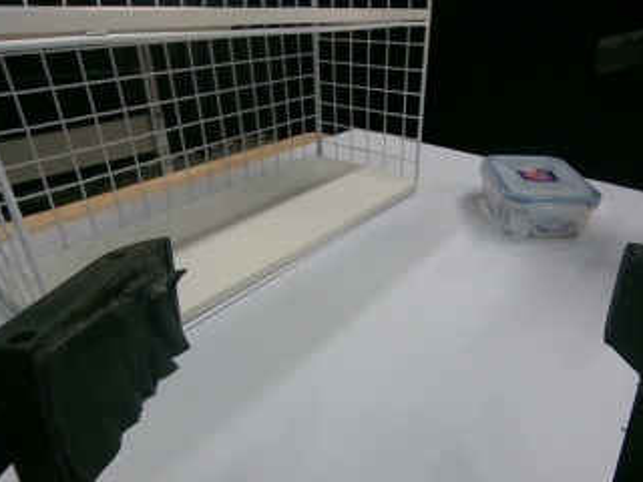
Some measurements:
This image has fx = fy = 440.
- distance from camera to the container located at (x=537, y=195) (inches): 15.5
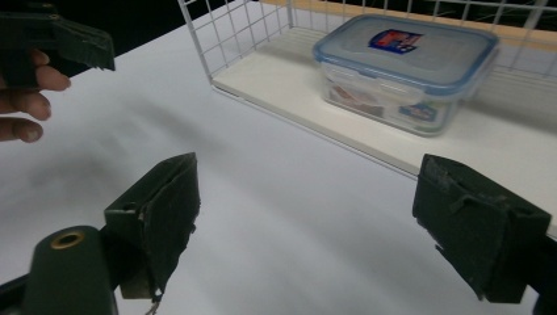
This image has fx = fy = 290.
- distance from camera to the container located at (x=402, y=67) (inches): 8.0
